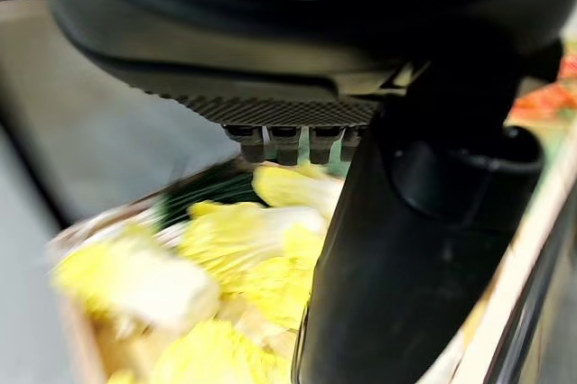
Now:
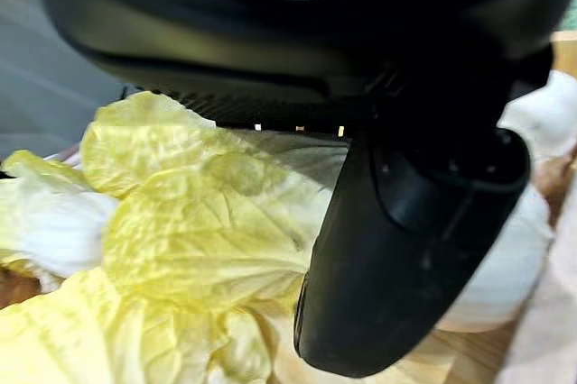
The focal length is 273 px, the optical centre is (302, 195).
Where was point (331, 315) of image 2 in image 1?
on the gripper
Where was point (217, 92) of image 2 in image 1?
on the gripper
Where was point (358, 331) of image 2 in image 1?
on the gripper
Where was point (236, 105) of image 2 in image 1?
on the gripper
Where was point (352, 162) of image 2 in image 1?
on the gripper
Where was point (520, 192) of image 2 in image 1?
on the gripper
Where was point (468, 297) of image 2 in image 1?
[435, 365]
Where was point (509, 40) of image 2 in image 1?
on the gripper
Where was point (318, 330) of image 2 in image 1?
on the gripper
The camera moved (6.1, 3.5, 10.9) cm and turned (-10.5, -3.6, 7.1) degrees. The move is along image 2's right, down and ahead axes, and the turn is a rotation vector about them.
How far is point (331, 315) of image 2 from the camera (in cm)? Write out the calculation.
Match in image 1: it moves with the camera, so can't triangulate
Estimated depth: about 7.3 cm
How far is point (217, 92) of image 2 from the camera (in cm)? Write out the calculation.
Match in image 1: it moves with the camera, so can't triangulate
Estimated depth: about 6.5 cm
